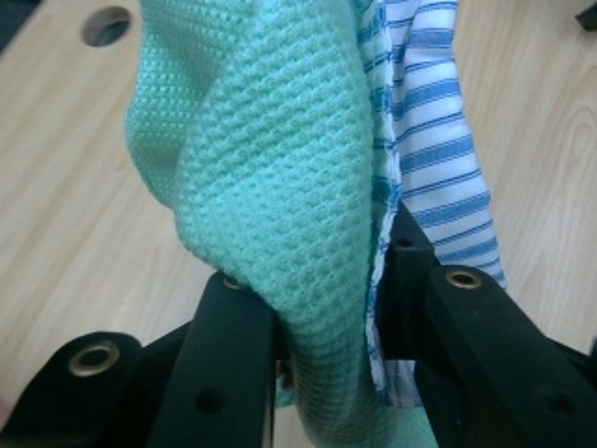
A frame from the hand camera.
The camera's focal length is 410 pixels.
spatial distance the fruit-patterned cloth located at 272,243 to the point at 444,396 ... no fruit-patterned cloth visible
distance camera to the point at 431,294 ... 2.9 in
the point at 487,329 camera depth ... 2.5 in
